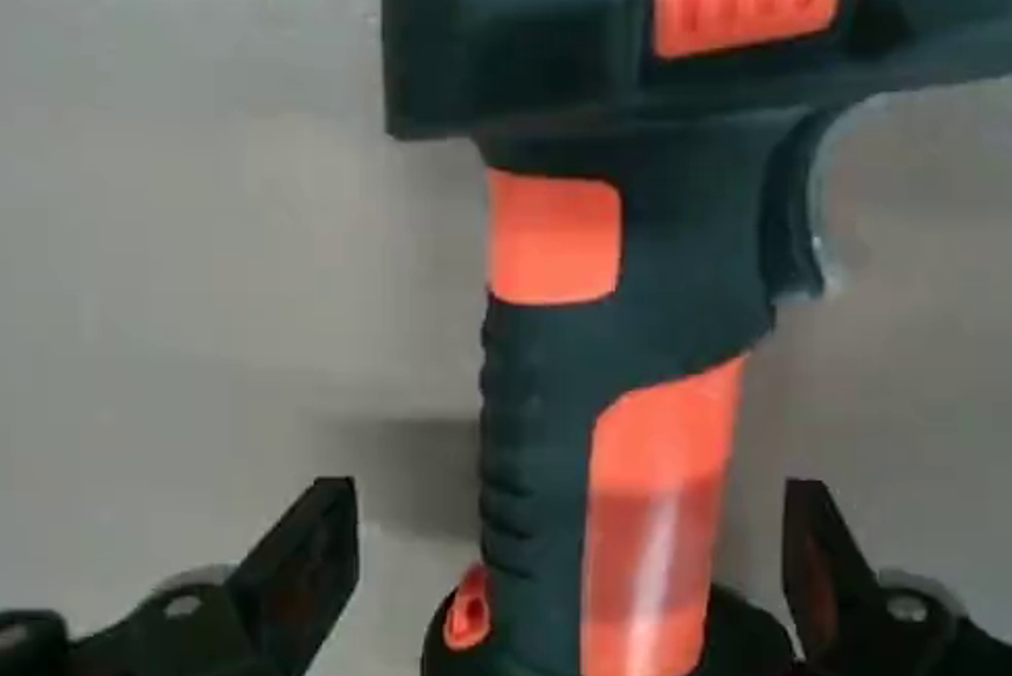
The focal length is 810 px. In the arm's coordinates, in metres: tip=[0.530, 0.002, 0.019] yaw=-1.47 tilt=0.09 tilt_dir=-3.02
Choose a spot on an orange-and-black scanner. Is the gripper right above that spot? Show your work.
Orange-and-black scanner: at (647, 28)
Where the gripper would land: (574, 497)
Gap right in the picture ≈ 0.014 m
Gap up in the picture ≈ 0.086 m
Picture right, in the arm's axes = (cos(yaw), sin(yaw)) = (cos(-1.47), sin(-1.47)) = (0.101, -0.995)
Picture up, in the arm's axes = (-sin(yaw), cos(yaw)) = (0.995, 0.101)
Move = gap right × picture right + gap up × picture up = 0.014 × (0.101, -0.995) + 0.086 × (0.995, 0.101) = (0.087, -0.005) m
Target = tip + move = (0.530, 0.002) + (0.087, -0.005) = (0.617, -0.003) m
Length of the move = √(0.087² + (-0.005)²) = 0.087 m
Lined up (within 0.02 m)? 0.087 ≥ 0.02, so no
